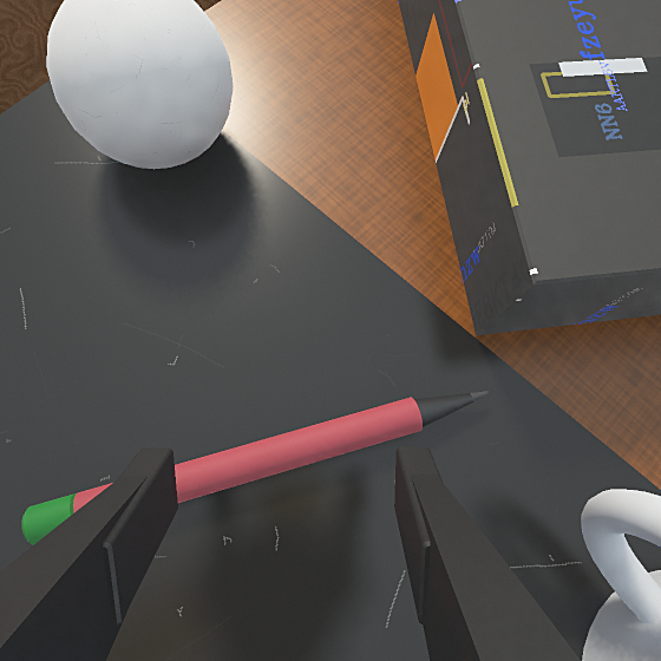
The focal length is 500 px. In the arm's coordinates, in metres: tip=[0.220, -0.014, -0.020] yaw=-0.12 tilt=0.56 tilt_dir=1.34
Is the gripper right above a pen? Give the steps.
Pen: pixel (272, 455)
Going straight down, the gripper lands at: (289, 483)
Error right in the picture: about -0.005 m
Error up in the picture: about 0.007 m
Picture right, in the arm's axes = (cos(yaw), sin(yaw)) = (cos(-0.12), sin(-0.12)) = (0.993, -0.120)
Picture up, in the arm's axes = (-sin(yaw), cos(yaw)) = (0.120, 0.993)
Move = error right * picture right + error up * picture up = -0.005 * (0.993, -0.120) + 0.007 * (0.120, 0.993) = (-0.004, 0.008) m
Target = tip + move = (0.220, -0.014) + (-0.004, 0.008) = (0.216, -0.006) m
Distance to move = sqrt((-0.004)^2 + 0.008^2) = 0.009 m
Lined up (within 0.02 m)? 0.009 < 0.02, so yes
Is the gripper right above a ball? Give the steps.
Ball: pixel (141, 78)
Going straight down, the gripper lands at: (289, 483)
Error right in the picture: about -0.042 m
Error up in the picture: about 0.108 m
Picture right, in the arm's axes = (cos(yaw), sin(yaw)) = (cos(-0.12), sin(-0.12)) = (0.993, -0.120)
Picture up, in the arm's axes = (-sin(yaw), cos(yaw)) = (0.120, 0.993)
Move = error right * picture right + error up * picture up = -0.042 * (0.993, -0.120) + 0.108 * (0.120, 0.993) = (-0.029, 0.112) m
Target = tip + move = (0.220, -0.014) + (-0.029, 0.112) = (0.191, 0.098) m
Distance to move = sqrt((-0.029)^2 + 0.112^2) = 0.116 m
Lined up (within 0.02 m)? 0.116 >= 0.02, so no
